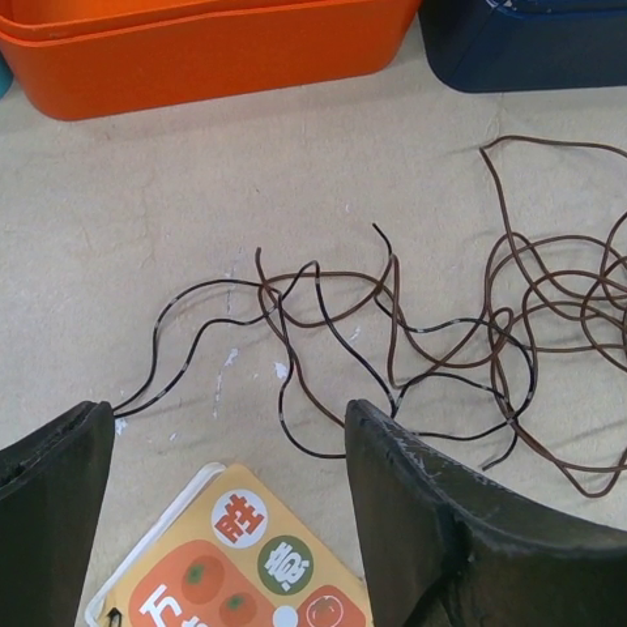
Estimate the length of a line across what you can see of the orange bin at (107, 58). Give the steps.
Physical span ≈ 16.9 cm
Edge pixels: (7, 60), (389, 60)
Span in pixels = 389 - 7 = 382 px
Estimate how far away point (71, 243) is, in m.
0.248
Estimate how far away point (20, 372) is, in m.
0.236
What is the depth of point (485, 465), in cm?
24.1
